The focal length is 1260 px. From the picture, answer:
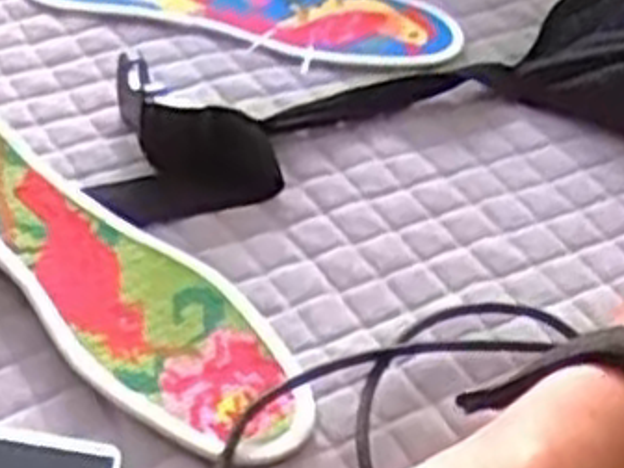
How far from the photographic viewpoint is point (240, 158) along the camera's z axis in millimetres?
581

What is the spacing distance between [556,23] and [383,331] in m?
0.250

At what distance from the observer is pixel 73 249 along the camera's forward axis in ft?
1.775

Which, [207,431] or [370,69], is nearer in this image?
[207,431]

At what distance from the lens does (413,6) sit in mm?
729

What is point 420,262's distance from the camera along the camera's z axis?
0.573 metres

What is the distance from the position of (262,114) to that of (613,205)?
0.179m

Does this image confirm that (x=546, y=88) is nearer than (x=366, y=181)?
No

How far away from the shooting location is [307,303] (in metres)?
0.544

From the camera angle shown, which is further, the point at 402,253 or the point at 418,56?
the point at 418,56

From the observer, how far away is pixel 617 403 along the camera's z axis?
304 millimetres

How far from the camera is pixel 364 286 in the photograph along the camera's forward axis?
55.7 cm

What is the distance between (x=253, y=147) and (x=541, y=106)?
17.4 centimetres

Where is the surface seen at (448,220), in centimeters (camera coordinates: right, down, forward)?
(6.4, -0.7, 59.5)

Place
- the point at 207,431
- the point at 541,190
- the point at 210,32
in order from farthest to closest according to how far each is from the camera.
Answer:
1. the point at 210,32
2. the point at 541,190
3. the point at 207,431

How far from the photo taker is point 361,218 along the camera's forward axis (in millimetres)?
592

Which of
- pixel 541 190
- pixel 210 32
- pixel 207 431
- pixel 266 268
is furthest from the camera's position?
pixel 210 32

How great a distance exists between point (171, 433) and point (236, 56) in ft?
0.852

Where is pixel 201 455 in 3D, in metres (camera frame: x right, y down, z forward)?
(-0.042, 0.084, 0.480)

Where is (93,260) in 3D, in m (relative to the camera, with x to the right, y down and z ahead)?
(-0.093, 0.012, 0.539)

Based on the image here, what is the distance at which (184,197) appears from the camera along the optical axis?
0.567 meters

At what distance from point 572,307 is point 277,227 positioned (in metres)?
0.136

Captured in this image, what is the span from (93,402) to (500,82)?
0.302m
